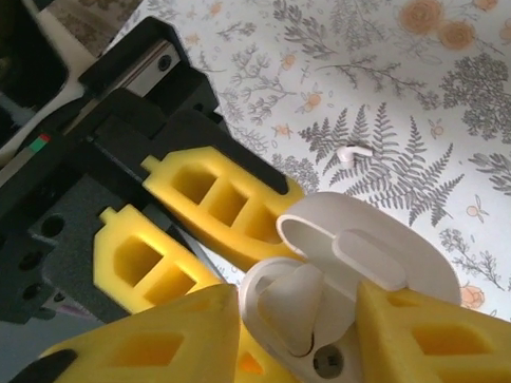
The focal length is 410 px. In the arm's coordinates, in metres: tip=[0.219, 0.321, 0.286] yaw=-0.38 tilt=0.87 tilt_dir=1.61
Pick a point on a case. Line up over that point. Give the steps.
Case: pixel (347, 357)
Spot straight below the gripper: (297, 301)
Error right in the image ≈ 0.010 m
Error up in the image ≈ -0.012 m
Image right, in the arm's axes = (cos(yaw), sin(yaw)) = (cos(-0.38), sin(-0.38)) = (0.929, -0.371)
Image up, in the arm's axes = (-sin(yaw), cos(yaw)) = (0.371, 0.929)
Move = error right * image right + error up * image up = 0.010 * (0.929, -0.371) + (-0.012) * (0.371, 0.929) = (0.005, -0.015) m
New position = tip + move = (0.219, 0.321) + (0.005, -0.015) = (0.224, 0.306) m
Length of the move = sqrt(0.005^2 + (-0.015)^2) = 0.016 m
Lined up before moving (within 0.02 m)? 0.016 < 0.02, so yes
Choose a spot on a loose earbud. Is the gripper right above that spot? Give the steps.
Loose earbud: pixel (354, 151)
Spot straight below the gripper: (297, 301)
Error right in the image ≈ -0.060 m (as if seen from straight overhead; perspective puts the point's pixel right of the landing spot)
Error up in the image ≈ 0.118 m
Image right, in the arm's axes = (cos(yaw), sin(yaw)) = (cos(-0.38), sin(-0.38)) = (0.929, -0.371)
Image up, in the arm's axes = (-sin(yaw), cos(yaw)) = (0.371, 0.929)
Move = error right * image right + error up * image up = -0.060 * (0.929, -0.371) + 0.118 * (0.371, 0.929) = (-0.012, 0.132) m
New position = tip + move = (0.219, 0.321) + (-0.012, 0.132) = (0.207, 0.453) m
Length of the move = sqrt((-0.012)^2 + 0.132^2) = 0.133 m
Lined up (within 0.02 m)? 0.133 >= 0.02, so no
